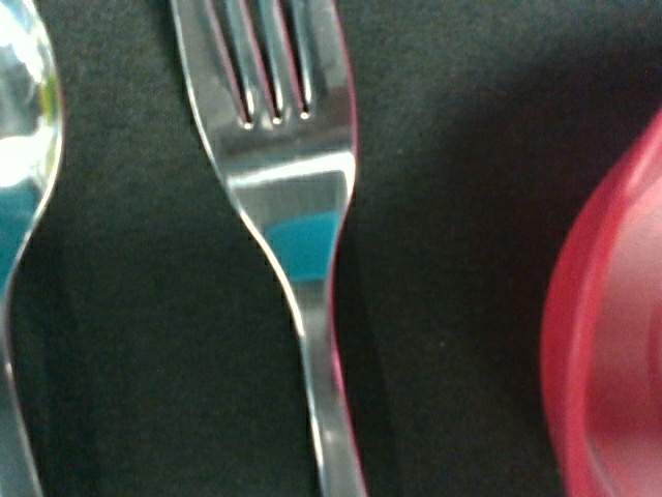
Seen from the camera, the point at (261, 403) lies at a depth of 0.116 m.
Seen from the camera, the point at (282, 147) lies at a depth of 0.112 m.
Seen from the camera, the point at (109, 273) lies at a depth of 0.116 m.
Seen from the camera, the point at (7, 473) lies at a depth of 0.111 m.
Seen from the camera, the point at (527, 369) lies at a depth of 0.115 m.
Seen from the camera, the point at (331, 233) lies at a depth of 0.113 m.
